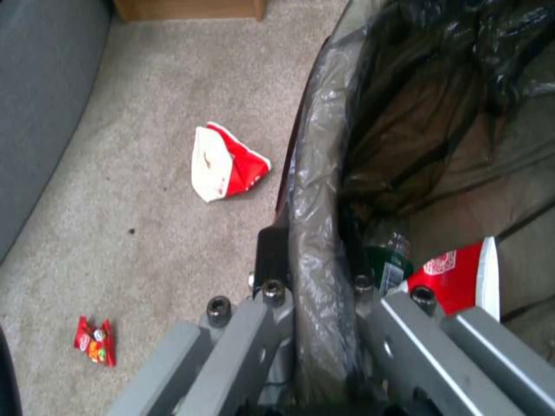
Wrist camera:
Can you estimate how wide the crushed red-and-white paper cup located at (226, 168) actually is? Measure in mm.

127 millimetres

Camera-to-small red wrapper located at (95, 341) range? Measure in mm.

447 millimetres

